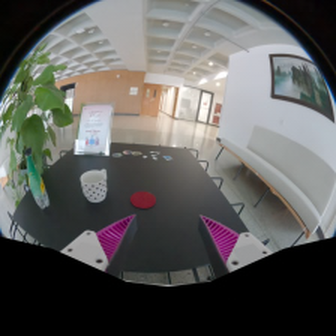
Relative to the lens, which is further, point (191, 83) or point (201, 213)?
point (191, 83)

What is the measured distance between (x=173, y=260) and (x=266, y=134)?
7.172ft

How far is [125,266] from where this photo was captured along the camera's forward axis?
0.708 ft

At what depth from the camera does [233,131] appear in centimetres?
285.1

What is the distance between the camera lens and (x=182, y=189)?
54.3 cm

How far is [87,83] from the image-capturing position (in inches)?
202.08

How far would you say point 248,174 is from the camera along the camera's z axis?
1.823 m

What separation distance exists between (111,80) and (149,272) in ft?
25.719

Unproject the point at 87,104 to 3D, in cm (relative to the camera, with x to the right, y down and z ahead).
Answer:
(-51.4, -40.5, 64.6)

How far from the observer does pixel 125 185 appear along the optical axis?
0.505 metres

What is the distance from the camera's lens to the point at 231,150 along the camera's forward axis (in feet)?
5.715

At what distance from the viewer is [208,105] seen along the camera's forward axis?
22.613ft

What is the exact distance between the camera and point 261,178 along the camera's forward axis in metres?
1.066

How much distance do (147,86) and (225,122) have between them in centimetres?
501.6

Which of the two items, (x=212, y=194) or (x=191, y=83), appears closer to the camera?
(x=212, y=194)

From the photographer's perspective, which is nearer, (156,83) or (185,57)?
(185,57)

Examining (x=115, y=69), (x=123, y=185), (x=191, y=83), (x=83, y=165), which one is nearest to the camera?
(x=123, y=185)

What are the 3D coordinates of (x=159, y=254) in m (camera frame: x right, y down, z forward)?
(-0.020, 0.209, 0.266)

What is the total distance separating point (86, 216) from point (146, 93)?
7.196 meters

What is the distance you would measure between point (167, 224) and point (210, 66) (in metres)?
6.292

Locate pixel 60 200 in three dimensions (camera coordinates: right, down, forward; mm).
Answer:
(-382, 116, 333)

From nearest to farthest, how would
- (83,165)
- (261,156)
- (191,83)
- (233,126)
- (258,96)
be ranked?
1. (83,165)
2. (261,156)
3. (258,96)
4. (233,126)
5. (191,83)

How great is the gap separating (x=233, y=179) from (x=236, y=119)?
1887mm
